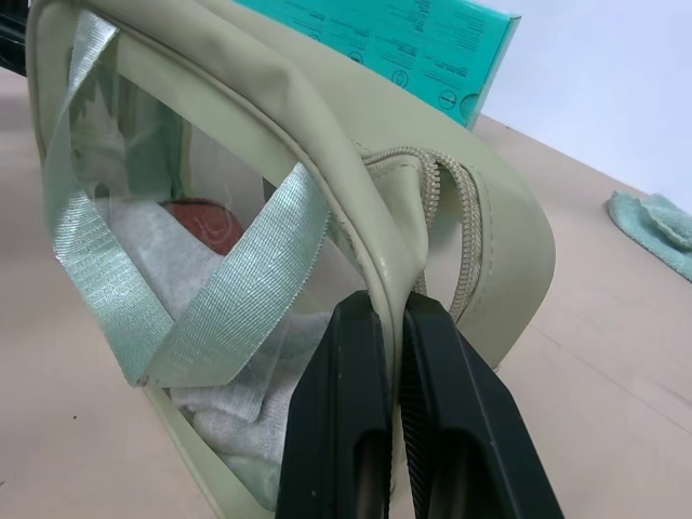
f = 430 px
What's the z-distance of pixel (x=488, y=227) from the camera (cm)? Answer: Roughly 10 centimetres from the viewpoint.
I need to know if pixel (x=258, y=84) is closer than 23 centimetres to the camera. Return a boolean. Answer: True
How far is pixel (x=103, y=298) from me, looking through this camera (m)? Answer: I'd say 0.18 metres.
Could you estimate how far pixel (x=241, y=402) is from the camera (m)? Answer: The camera is 0.16 metres from pixel (x=241, y=402).
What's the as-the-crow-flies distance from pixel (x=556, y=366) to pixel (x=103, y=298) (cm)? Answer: 27 centimetres or so.
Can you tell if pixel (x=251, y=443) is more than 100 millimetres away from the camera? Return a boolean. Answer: True
